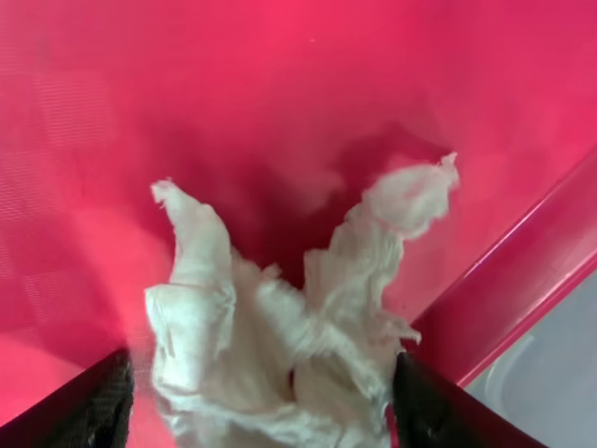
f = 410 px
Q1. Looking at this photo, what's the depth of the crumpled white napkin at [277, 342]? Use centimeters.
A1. 8.3 cm

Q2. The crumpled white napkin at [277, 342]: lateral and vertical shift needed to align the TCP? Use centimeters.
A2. right by 0.4 cm; up by 1.4 cm

